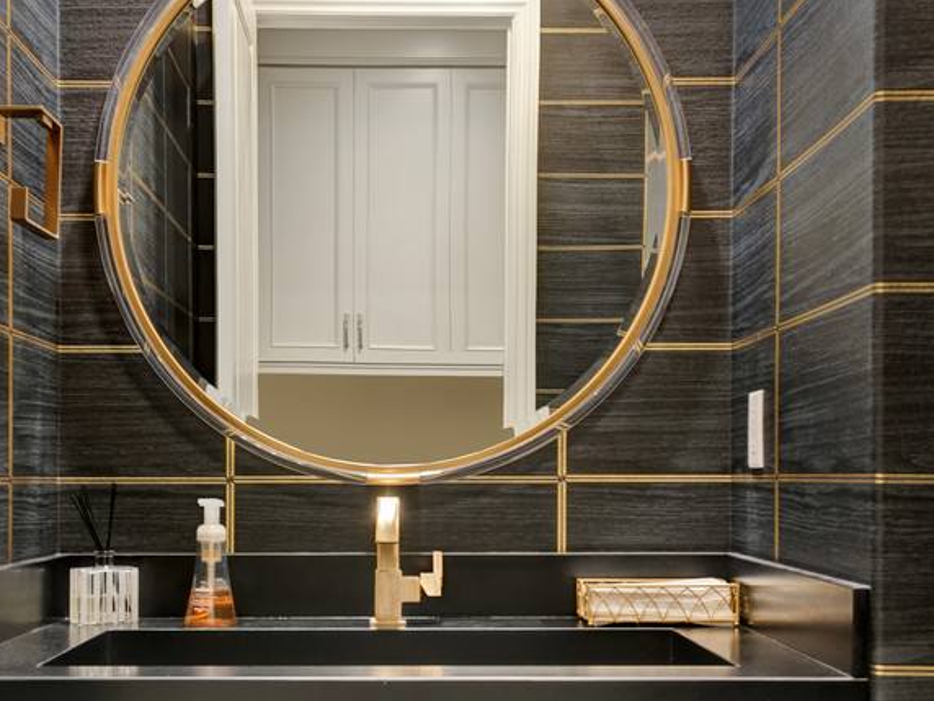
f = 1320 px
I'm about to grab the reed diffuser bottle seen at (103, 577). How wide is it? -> roughly 0.09 m
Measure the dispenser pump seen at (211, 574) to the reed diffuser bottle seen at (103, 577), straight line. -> It's about 0.14 m.
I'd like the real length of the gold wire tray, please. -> around 0.22 m
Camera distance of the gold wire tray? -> Approximately 1.75 m.
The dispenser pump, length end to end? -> Around 0.17 m long.
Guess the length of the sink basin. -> around 0.88 m
